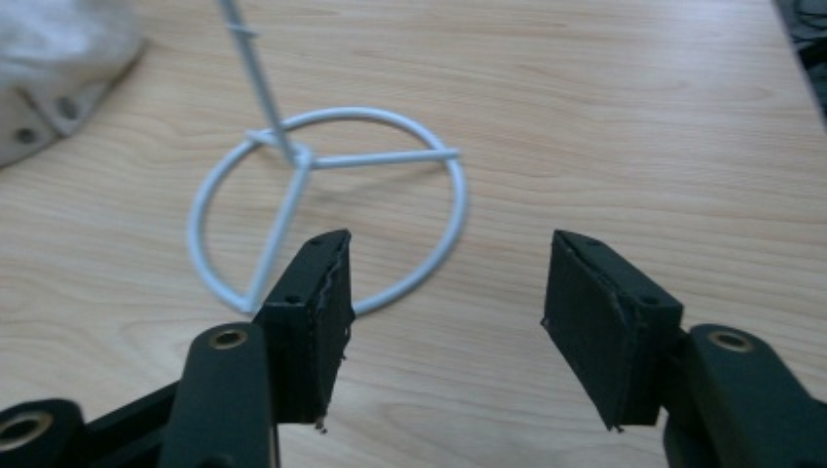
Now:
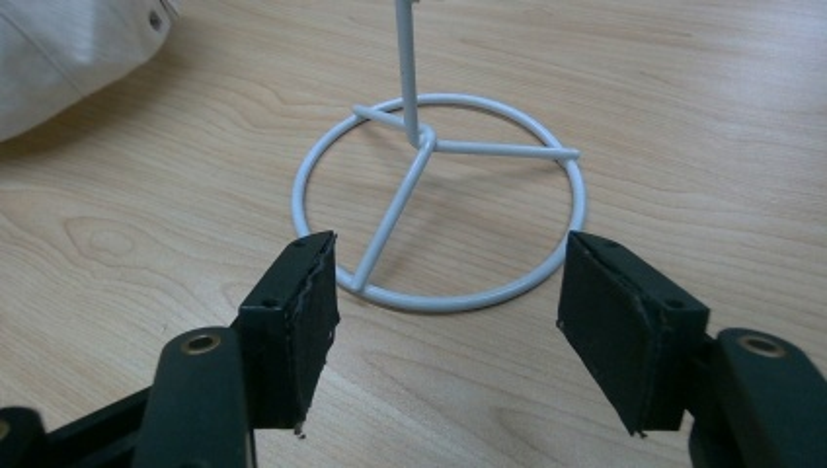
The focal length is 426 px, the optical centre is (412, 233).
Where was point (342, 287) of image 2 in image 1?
[238, 311]
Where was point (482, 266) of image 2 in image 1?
[370, 272]
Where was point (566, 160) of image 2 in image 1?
[447, 160]
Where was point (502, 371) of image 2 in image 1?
[387, 369]
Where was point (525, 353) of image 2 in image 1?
[409, 349]
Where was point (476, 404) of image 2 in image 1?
[364, 403]
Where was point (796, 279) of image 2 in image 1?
[649, 245]
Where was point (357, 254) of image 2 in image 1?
[248, 276]
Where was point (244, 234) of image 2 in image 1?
[143, 273]
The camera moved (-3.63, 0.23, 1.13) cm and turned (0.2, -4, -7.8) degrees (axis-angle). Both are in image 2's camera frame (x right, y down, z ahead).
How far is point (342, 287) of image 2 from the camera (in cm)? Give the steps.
In image 1: (238, 311)
Lens distortion: small
Corrected for the turn = (238, 311) rotated by (-0.2, 4, 7.8) degrees = (263, 289)
Parallax in x = 263 − 342 = -79 px
Pixels from centre = 263 − 412 = -149 px
Depth = (focal length × move right − pixels from centre × move ahead) / parallax = (426 × (-3.63) − (-149) × 1.13) / (-79) = (-1546.38 − (-168.37)) / (-79) = -1378.01 / (-79) = 17.4 cm
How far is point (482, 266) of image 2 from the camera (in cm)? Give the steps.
In image 1: (370, 272)
Lens distortion: small
Corrected for the turn = (370, 272) rotated by (-0.2, 4, 7.8) degrees = (395, 269)
Parallax in x = 395 − 482 = -87 px
Pixels from centre = 395 − 412 = -17 px
Depth = (focal length × move right − pixels from centre × move ahead) / parallax = (426 × (-3.63) − (-17) × 1.13) / (-87) = (-1546.38 − (-19.21)) / (-87) = -1527.17 / (-87) = 17.6 cm
